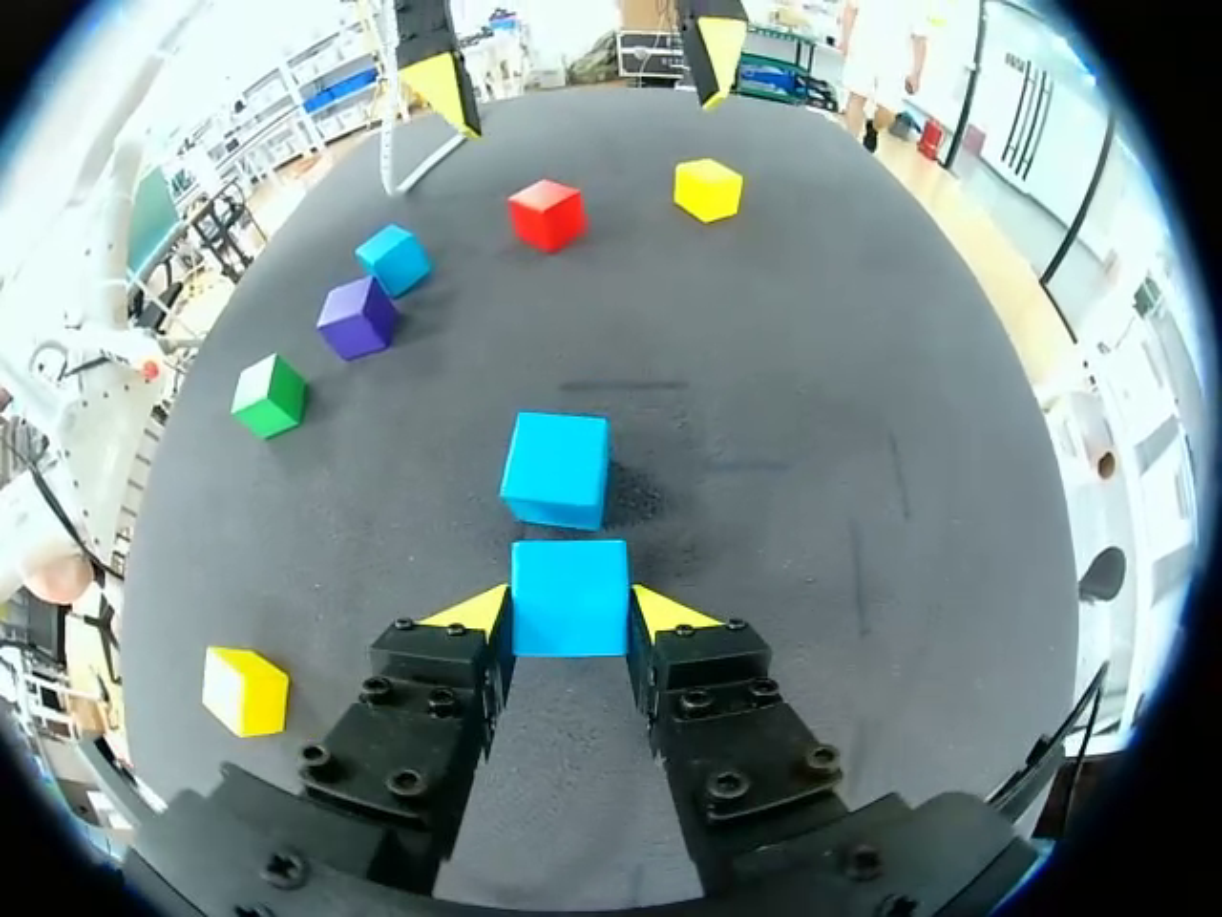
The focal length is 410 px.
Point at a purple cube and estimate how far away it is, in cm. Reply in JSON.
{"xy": [358, 316], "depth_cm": 16.7}
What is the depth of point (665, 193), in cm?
23.5
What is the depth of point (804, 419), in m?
0.154
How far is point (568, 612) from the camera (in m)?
0.094
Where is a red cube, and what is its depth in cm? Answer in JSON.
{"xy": [545, 211], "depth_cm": 18.9}
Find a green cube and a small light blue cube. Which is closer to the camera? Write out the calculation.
Green cube: at (270, 400), depth ≈ 15.4 cm
Small light blue cube: at (566, 583), depth ≈ 9.7 cm
Depths: 9.7 < 15.4
Closer to the camera: small light blue cube
